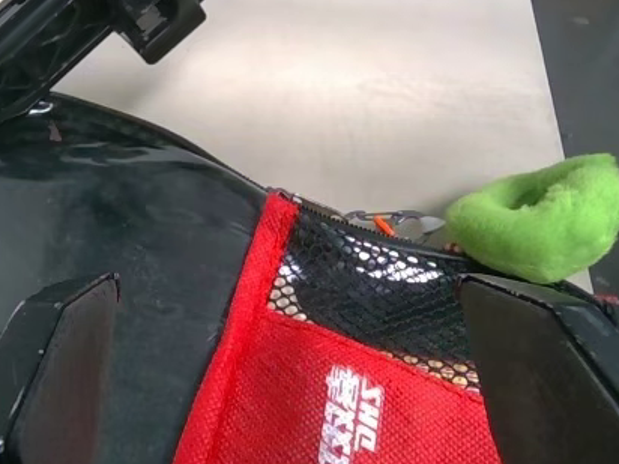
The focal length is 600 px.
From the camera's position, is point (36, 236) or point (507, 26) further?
point (507, 26)

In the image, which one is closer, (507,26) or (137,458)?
(137,458)

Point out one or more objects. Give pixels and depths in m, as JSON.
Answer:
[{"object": "red panel", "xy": [340, 443], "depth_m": 0.150}]

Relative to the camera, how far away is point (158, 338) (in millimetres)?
170

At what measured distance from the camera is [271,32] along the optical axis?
0.322m

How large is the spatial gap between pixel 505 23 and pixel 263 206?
0.758 ft

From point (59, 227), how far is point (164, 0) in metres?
0.083

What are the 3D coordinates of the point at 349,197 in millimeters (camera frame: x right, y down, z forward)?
(15, -14, 242)

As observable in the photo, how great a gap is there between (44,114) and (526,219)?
0.172 metres

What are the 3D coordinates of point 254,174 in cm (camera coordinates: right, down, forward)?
(-2.3, -2.3, 24.3)

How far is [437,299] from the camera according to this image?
0.612 ft

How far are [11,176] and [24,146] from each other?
0.014 metres

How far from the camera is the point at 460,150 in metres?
0.272

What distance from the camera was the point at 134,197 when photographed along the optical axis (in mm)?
201

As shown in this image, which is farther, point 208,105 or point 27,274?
point 208,105

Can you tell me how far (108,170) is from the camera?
207 mm

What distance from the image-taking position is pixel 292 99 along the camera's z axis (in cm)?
28.3

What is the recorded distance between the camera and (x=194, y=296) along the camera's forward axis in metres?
0.181
